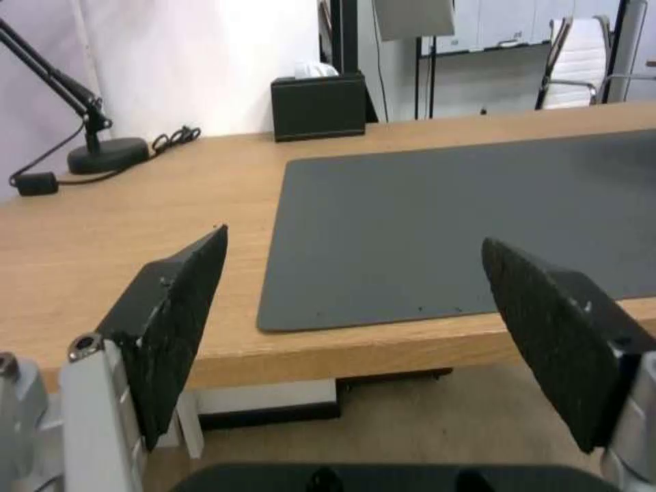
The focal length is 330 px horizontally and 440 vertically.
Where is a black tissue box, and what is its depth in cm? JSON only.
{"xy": [322, 106], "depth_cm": 71.0}
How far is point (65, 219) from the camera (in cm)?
45.6
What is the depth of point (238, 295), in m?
0.292
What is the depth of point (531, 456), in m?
1.029
